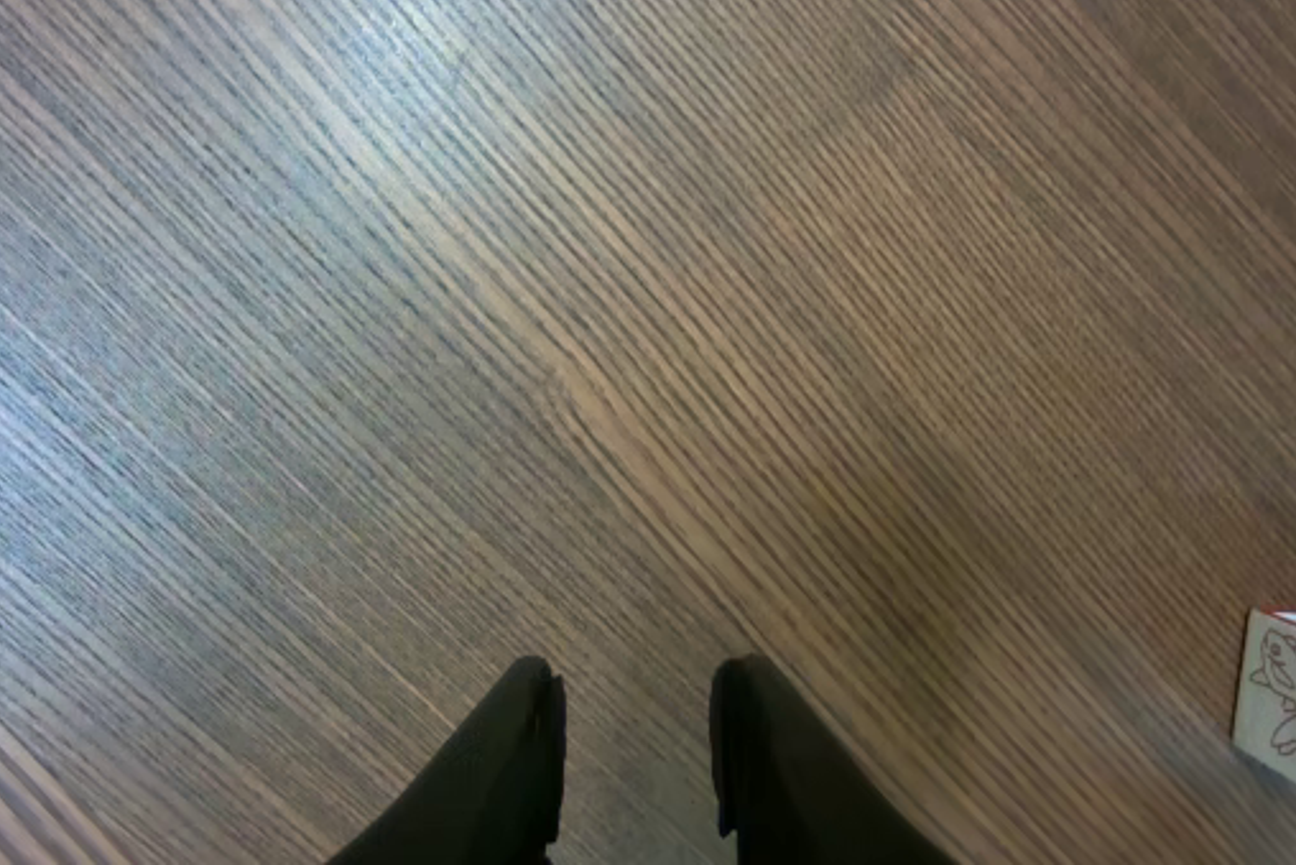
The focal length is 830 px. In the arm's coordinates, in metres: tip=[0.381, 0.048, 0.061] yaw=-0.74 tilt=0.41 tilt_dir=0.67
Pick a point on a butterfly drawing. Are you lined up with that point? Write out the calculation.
Butterfly drawing: pixel (1294, 692)
Spot straight below the gripper: (621, 558)
Offset right in the picture ≈ 0.133 m
Offset up in the picture ≈ -0.025 m
Picture right, in the arm's axes = (cos(yaw), sin(yaw)) = (cos(-0.74), sin(-0.74)) = (0.738, -0.674)
Picture up, in the arm's axes = (-sin(yaw), cos(yaw)) = (0.674, 0.738)
Move = offset right * picture right + offset up * picture up = 0.133 * (0.738, -0.674) + (-0.025) * (0.674, 0.738) = (0.081, -0.108) m
New position = tip + move = (0.381, 0.048) + (0.081, -0.108) = (0.462, -0.060) m
Distance to move = sqrt(0.081^2 + (-0.108)^2) = 0.135 m
Lined up (within 0.02 m)? 0.135 >= 0.02, so no
